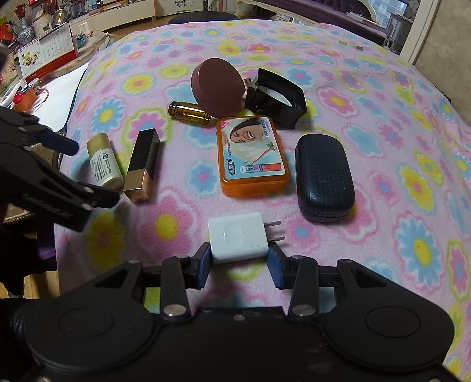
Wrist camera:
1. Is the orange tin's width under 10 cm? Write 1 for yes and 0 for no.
1
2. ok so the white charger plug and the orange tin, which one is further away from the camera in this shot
the orange tin
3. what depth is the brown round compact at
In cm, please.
~22 cm
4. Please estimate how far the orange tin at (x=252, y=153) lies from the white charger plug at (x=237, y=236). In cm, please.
~8 cm
